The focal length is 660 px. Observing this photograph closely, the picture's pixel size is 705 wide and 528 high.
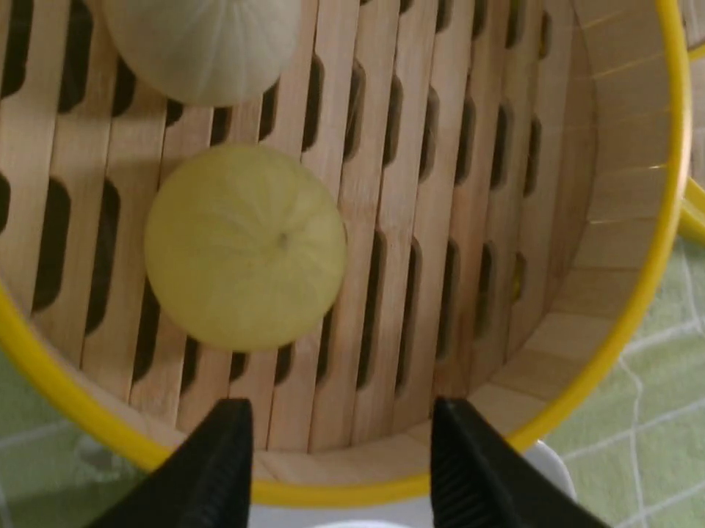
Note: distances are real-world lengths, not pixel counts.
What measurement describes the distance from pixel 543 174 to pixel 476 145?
2.5 centimetres

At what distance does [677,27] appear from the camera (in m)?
0.202

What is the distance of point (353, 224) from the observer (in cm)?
21.0

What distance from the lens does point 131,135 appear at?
181mm

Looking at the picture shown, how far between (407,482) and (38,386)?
96 millimetres

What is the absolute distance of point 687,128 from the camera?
0.675 feet

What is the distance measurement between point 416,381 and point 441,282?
3.4 centimetres

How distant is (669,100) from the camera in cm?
20.5

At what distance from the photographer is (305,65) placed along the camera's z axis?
0.664ft

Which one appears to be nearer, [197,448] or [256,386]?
[197,448]

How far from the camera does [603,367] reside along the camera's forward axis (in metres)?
0.202

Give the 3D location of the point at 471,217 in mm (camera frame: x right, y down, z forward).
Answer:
(40, -16, 228)

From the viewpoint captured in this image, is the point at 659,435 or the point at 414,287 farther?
the point at 659,435

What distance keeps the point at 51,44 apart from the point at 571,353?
0.175m

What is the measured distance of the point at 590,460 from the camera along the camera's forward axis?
0.937 feet

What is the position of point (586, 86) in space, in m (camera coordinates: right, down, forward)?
(0.078, -0.059, 0.227)

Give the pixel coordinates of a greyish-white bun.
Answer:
(205, 44)

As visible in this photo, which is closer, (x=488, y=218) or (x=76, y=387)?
(x=76, y=387)
